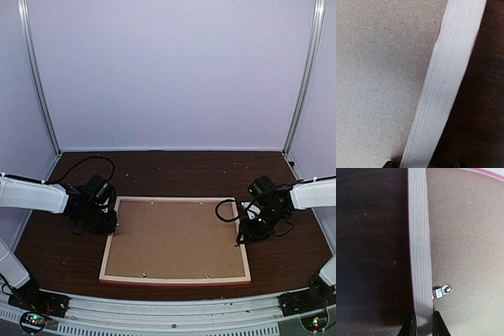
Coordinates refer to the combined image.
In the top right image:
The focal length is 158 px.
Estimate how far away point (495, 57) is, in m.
0.070
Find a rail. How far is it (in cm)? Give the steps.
Pixel: (450, 67)
Endpoints: (424, 80), (458, 90)
Apparent size = √((458 − 424)² + (90 − 80)²) = 35 px
Actual size ≈ 1.6 cm
Distance from the camera = focal length × actual size / apparent size = 158 × 1.6 / 35 = 7.2 cm
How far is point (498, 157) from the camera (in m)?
0.082
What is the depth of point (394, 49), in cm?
7.6
